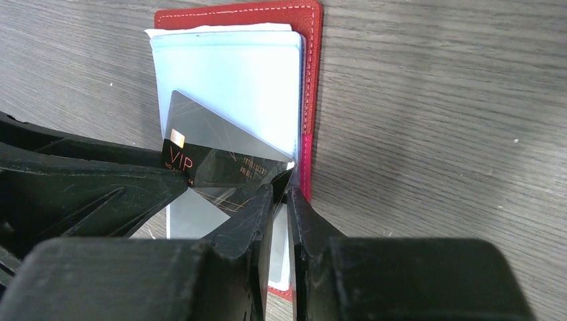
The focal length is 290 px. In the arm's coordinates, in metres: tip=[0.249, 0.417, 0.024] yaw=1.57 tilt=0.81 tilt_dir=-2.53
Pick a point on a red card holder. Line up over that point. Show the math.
Red card holder: pixel (296, 16)
Spot straight below the gripper: (279, 194)
Gap right in the picture ≈ 0.007 m
Gap up in the picture ≈ 0.084 m
Picture right, in the arm's axes = (cos(yaw), sin(yaw)) = (cos(1.57), sin(1.57)) = (0.001, 1.000)
Picture up, in the arm's axes = (-sin(yaw), cos(yaw)) = (-1.000, 0.001)
Move = gap right × picture right + gap up × picture up = 0.007 × (0.001, 1.000) + 0.084 × (-1.000, 0.001) = (-0.084, 0.007) m
Goal = tip + move = (0.249, 0.417) + (-0.084, 0.007) = (0.165, 0.424) m
Distance to move = √((-0.084)² + 0.007²) = 0.084 m
Lined up before moving (within 0.02 m)? 0.084 ≥ 0.02, so no
